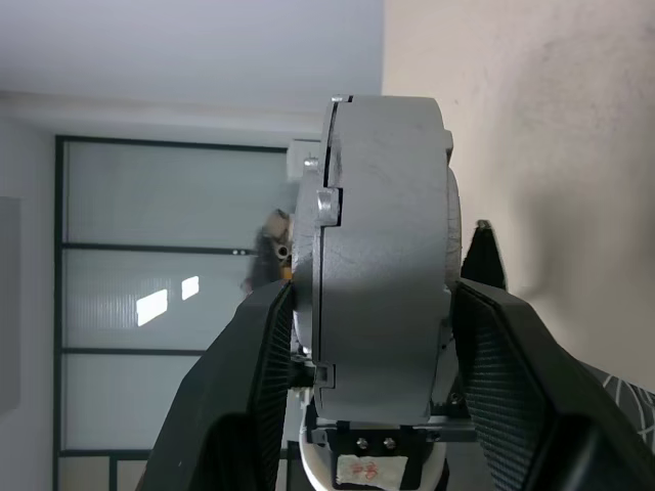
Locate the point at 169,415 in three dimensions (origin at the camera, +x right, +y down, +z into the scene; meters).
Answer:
(-0.024, 0.026, 0.063)

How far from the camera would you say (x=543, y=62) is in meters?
0.212

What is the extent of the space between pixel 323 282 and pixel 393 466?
0.382ft

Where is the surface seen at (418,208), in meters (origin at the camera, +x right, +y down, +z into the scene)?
(0.020, -0.008, 0.085)

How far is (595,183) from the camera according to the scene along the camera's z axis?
0.179 metres

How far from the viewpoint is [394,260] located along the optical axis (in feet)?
0.275

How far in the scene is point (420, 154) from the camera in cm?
9.1

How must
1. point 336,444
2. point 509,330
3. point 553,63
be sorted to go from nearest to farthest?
point 509,330
point 336,444
point 553,63

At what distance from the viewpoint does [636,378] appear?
0.156 meters

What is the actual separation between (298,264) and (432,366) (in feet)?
0.120

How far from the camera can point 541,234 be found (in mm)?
217

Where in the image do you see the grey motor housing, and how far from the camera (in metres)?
(385,265), 0.084 metres

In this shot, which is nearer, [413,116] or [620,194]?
[413,116]

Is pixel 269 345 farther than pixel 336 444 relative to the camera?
No

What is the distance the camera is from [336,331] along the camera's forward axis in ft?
0.285

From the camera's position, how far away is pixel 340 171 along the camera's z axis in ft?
0.295

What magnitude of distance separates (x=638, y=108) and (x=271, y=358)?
17.2 centimetres

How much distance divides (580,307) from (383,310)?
150 millimetres
